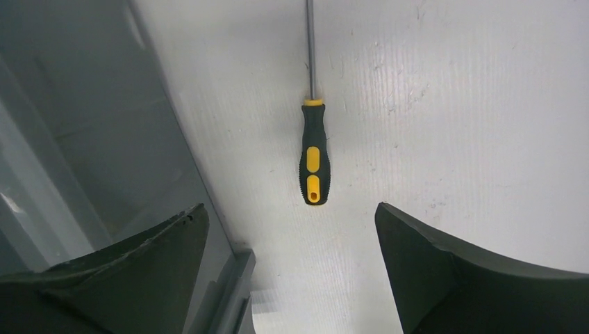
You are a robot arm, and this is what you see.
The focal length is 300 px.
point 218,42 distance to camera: 27 cm
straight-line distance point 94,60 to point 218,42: 10 cm
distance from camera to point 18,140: 13 cm
